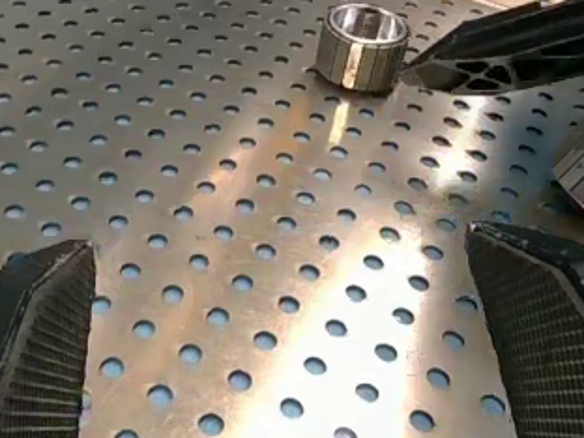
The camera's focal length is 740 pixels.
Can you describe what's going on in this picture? A camera on a gripper looks down at a perforated metal surface with bright light reflecting off it. Dark ribbed gripper fingers show at the lower left and right edges. Near the top is a short, silvery cylinder with an open top, with a black pointed object beside it.
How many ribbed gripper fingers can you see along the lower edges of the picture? Two
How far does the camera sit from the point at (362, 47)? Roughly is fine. About 284 mm.
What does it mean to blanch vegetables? Boil them briefly, then cool them in ice water.
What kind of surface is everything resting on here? It's a shiny metal sheet covered in rows of small round holes.
